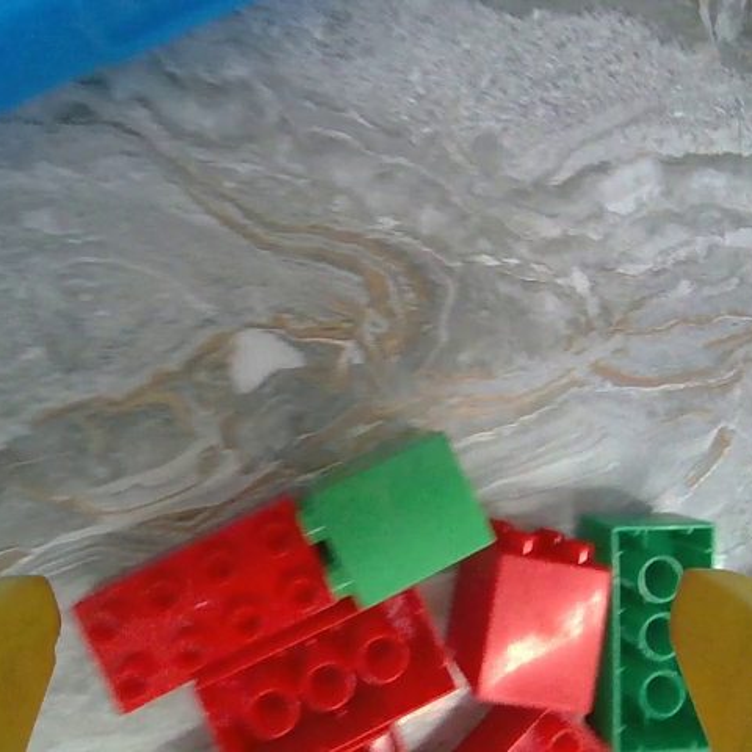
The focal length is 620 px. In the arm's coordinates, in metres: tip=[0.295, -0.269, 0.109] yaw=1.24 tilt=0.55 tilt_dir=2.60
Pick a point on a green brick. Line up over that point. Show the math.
Green brick: pixel (395, 513)
Going straight down, the gripper lands at: (331, 540)
Gap right in the picture ≈ 0.016 m
Gap up in the picture ≈ 0.006 m
Picture right, in the arm's axes = (cos(yaw), sin(yaw)) = (cos(1.24), sin(1.24)) = (0.325, 0.946)
Picture up, in the arm's axes = (-sin(yaw), cos(yaw)) = (-0.946, 0.325)
Move = gap right · picture right + gap up · picture up = 0.016 · (0.325, 0.946) + 0.006 · (-0.946, 0.325) = (0.000, 0.017) m
Goal = tip + move = (0.295, -0.269) + (0.000, 0.017) = (0.295, -0.252) m
Distance to move = √(0.000² + 0.017²) = 0.017 m
Already lined up (within 0.02 m)? 0.017 < 0.02, so yes
